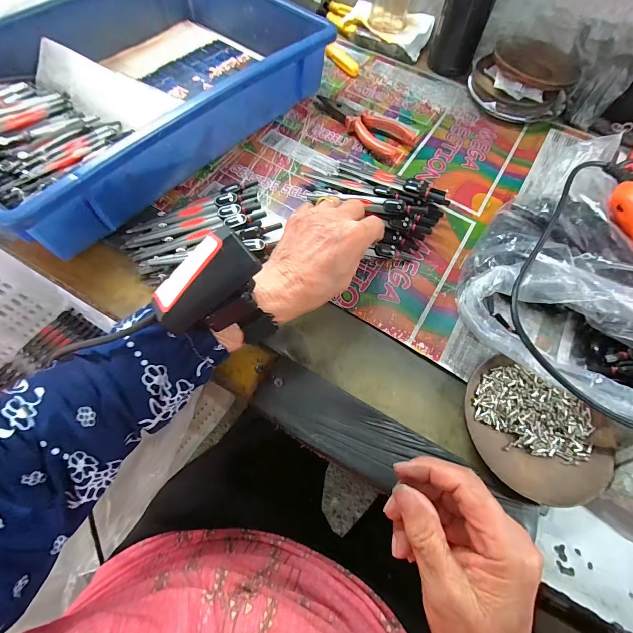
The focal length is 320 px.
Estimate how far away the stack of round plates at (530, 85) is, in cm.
44.6
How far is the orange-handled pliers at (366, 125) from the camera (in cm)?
42.2
